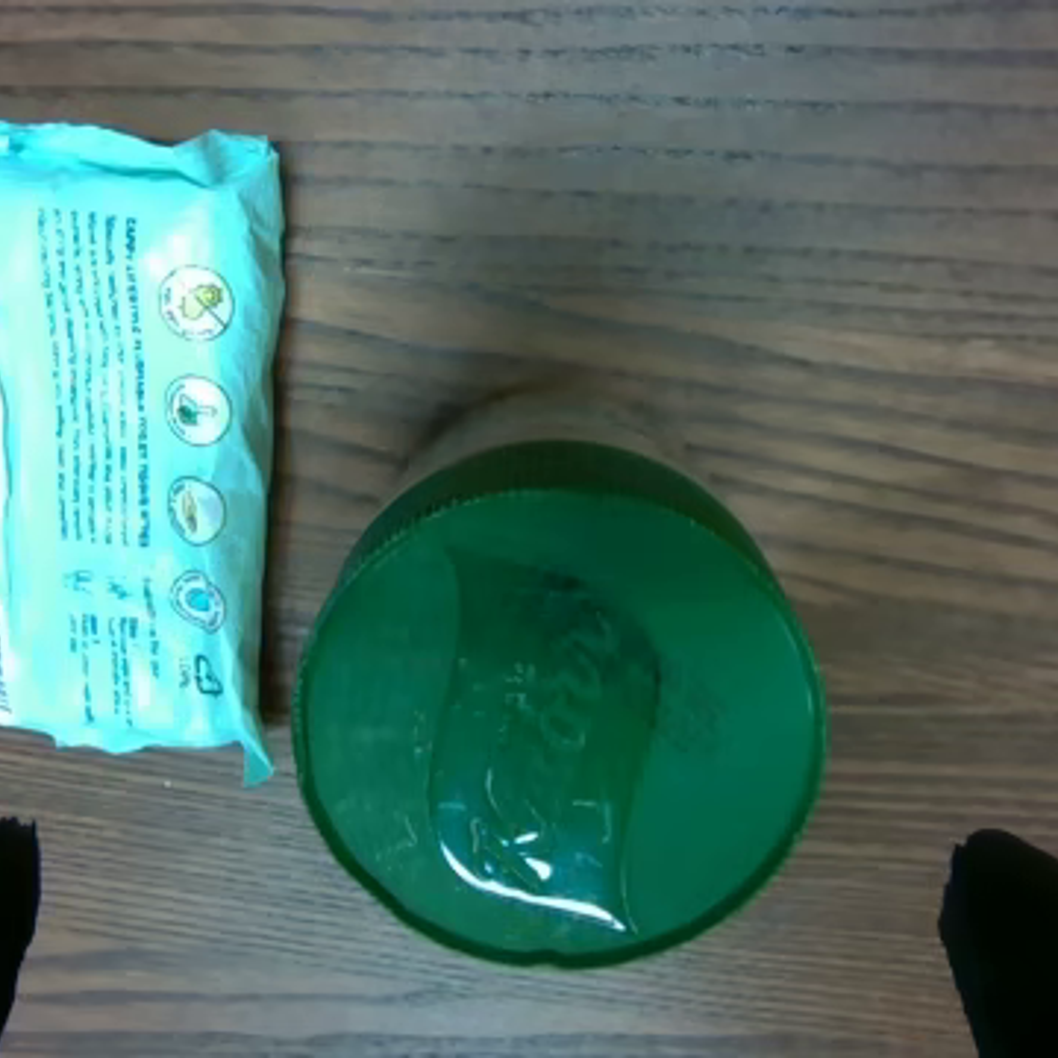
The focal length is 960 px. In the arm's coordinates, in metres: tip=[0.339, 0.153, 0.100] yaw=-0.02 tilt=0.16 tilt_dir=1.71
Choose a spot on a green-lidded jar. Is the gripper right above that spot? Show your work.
Green-lidded jar: pixel (556, 695)
Going straight down, the gripper lands at: (496, 797)
Offset right in the picture ≈ 0.007 m
Offset up in the picture ≈ 0.013 m
Picture right, in the arm's axes = (cos(yaw), sin(yaw)) = (cos(-0.02), sin(-0.02)) = (1.000, -0.020)
Picture up, in the arm's axes = (-sin(yaw), cos(yaw)) = (0.020, 1.000)
Move = offset right × picture right + offset up × picture up = 0.007 × (1.000, -0.020) + 0.013 × (0.020, 1.000) = (0.007, 0.013) m
Target = tip + move = (0.339, 0.153) + (0.007, 0.013) = (0.346, 0.166) m
Length of the move = √(0.007² + 0.013²) = 0.015 m
Lined up (within 0.02 m)? 0.015 < 0.02, so yes
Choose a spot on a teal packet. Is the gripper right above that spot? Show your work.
Teal packet: pixel (63, 245)
Going straight down, the gripper lands at: (496, 797)
Offset right in the picture ≈ -0.075 m
Offset up in the picture ≈ 0.062 m
Picture right, in the arm's axes = (cos(yaw), sin(yaw)) = (cos(-0.02), sin(-0.02)) = (1.000, -0.020)
Picture up, in the arm's axes = (-sin(yaw), cos(yaw)) = (0.020, 1.000)
Move = offset right × picture right + offset up × picture up = -0.075 × (1.000, -0.020) + 0.062 × (0.020, 1.000) = (-0.074, 0.064) m
Target = tip + move = (0.339, 0.153) + (-0.074, 0.064) = (0.265, 0.217) m
Length of the move = √((-0.074)² + 0.064²) = 0.098 m
Lined up (within 0.02 m)? 0.098 ≥ 0.02, so no
